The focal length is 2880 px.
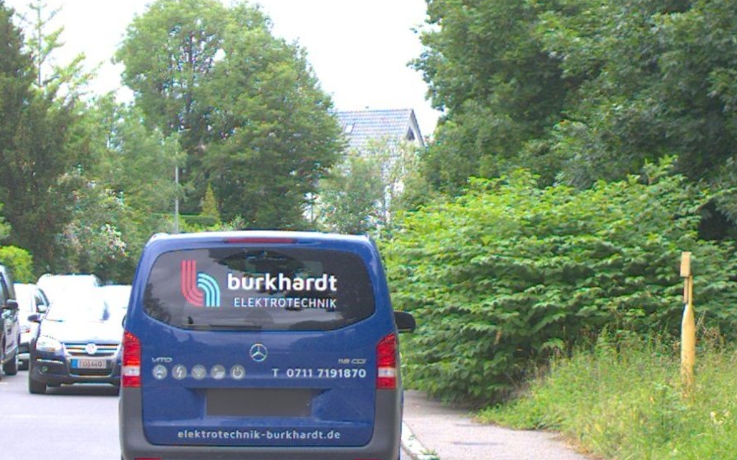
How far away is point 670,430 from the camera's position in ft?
75.0

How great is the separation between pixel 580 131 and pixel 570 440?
18.4 meters

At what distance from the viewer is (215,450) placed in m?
18.0

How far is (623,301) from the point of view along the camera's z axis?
31137 millimetres

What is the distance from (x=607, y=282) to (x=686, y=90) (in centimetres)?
529

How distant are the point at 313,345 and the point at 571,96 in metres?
27.9

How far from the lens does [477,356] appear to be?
32767mm

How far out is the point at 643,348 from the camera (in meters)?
31.2

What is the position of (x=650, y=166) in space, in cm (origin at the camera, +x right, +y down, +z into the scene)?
(386, -86, 3967)

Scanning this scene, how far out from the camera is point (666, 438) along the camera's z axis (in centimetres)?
2273

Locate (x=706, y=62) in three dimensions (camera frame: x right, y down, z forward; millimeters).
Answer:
(4087, -2016, 35129)

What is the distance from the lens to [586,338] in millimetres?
31381

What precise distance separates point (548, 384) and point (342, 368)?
44.4ft

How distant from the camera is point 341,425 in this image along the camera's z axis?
709 inches

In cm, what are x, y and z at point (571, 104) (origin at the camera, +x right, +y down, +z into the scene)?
(319, -195, 4543)

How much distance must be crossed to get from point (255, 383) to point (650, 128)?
20.5m

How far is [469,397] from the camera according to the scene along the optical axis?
33957 mm
